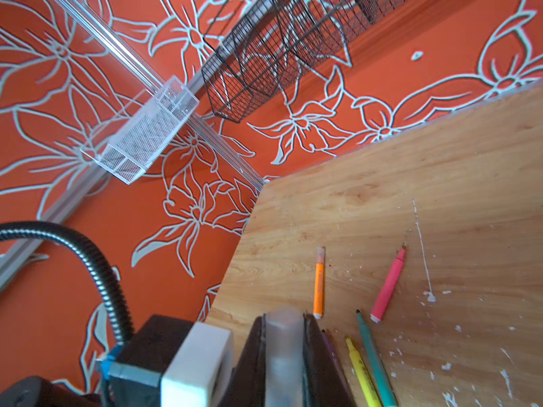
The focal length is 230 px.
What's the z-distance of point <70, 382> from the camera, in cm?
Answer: approximately 50.9 centimeters
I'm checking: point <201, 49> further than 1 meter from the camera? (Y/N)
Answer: N
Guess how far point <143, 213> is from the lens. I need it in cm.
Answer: approximately 65.0 centimeters
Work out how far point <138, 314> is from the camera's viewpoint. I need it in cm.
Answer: approximately 60.6 centimeters
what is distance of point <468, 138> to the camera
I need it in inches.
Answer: approximately 15.8 inches
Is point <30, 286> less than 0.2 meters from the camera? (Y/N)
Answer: N
